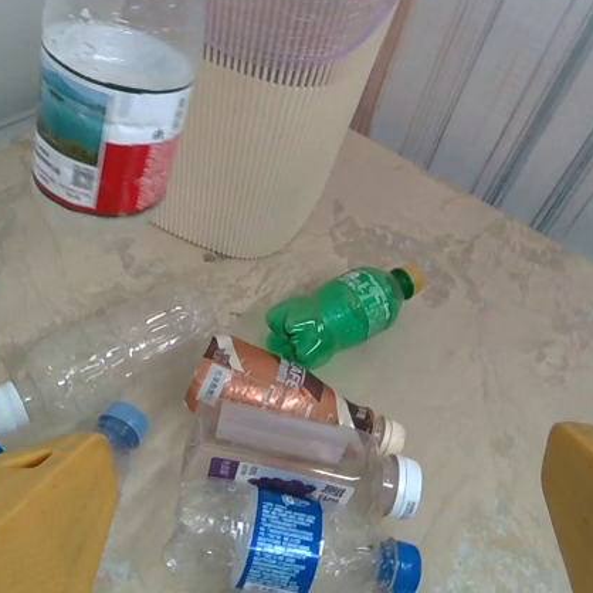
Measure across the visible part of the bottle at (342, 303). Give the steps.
Actual size ~ 5.6 cm
Endpoints: (331, 281), (361, 341)
Size in the image = sqrt((361 - 331)**2 + (341 - 281)**2) = 67 px
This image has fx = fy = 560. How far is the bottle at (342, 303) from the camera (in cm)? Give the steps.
Distance = focal length * actual size / size in the image = 560 * 5.6 / 67 = 46.8 cm
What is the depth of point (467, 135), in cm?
75.9
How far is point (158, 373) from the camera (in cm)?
40.4
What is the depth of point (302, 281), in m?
0.54
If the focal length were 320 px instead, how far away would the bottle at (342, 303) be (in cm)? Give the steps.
Distance = focal length * actual size / size in the image = 320 * 5.6 / 67 = 26.7 cm
